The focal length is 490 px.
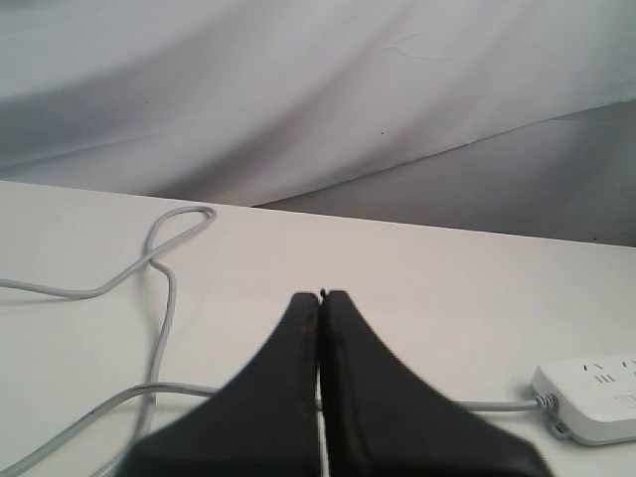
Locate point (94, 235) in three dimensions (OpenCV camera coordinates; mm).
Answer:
(-273, 23, 608)

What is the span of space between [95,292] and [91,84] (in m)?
0.507

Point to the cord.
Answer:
(170, 300)

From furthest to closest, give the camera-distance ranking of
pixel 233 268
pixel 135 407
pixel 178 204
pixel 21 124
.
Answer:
pixel 21 124, pixel 178 204, pixel 233 268, pixel 135 407

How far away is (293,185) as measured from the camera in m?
0.984

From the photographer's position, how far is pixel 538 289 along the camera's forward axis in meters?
0.605

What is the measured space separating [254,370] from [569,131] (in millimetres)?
1039

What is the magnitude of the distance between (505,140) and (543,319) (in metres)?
0.519

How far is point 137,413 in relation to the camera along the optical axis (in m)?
0.367

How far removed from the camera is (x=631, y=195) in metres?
1.013

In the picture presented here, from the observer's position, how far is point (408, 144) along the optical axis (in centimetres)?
97.1

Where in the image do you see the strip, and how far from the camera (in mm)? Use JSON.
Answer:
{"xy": [595, 398], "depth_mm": 389}

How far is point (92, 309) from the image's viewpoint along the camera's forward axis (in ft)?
1.553

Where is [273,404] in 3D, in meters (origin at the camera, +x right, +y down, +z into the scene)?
(-0.006, 0.026, 0.068)

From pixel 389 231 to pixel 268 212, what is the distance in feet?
0.588

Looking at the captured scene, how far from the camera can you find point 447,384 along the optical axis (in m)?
0.436

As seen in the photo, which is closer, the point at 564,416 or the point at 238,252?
the point at 564,416

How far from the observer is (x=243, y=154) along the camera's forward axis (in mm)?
940

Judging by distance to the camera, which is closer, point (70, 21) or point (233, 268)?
point (233, 268)
